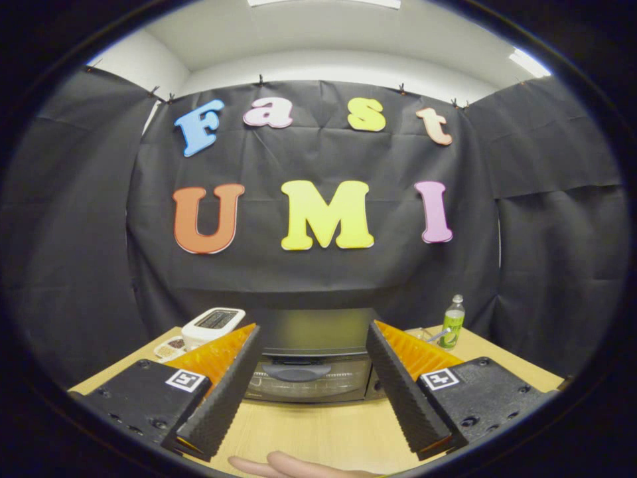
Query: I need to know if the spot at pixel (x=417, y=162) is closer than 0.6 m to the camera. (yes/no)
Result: No
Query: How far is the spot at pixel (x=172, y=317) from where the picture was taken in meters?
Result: About 0.676 m
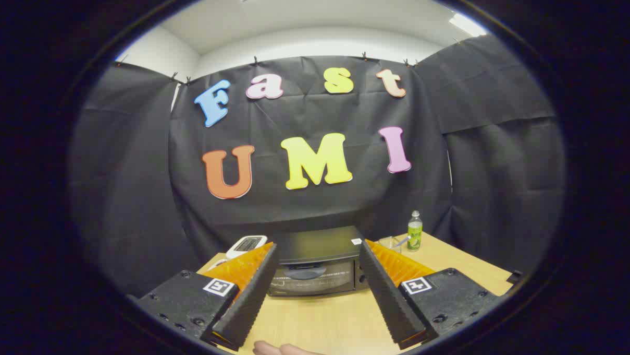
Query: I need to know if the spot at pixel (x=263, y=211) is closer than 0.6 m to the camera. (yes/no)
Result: No
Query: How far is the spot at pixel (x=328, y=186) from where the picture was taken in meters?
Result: About 0.856 m
